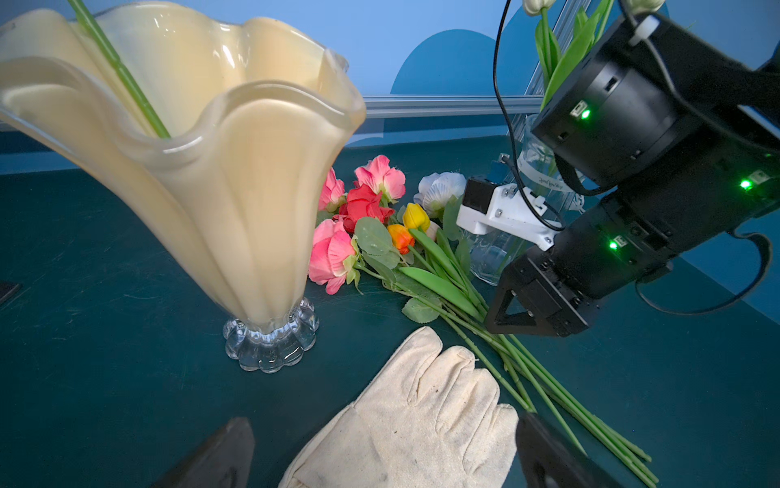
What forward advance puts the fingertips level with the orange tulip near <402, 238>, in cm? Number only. 25.8
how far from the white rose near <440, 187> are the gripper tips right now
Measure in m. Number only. 0.345
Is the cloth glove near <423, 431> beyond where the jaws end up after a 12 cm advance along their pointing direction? No
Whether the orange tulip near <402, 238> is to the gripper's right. Yes
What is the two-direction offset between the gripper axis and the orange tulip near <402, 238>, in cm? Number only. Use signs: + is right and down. +2.1, +4.5
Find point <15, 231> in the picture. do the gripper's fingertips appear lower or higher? Lower
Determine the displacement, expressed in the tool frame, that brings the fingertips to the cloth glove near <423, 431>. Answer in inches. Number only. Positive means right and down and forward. +1.3, +5.7, +3.5
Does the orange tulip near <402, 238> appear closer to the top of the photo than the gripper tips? Yes
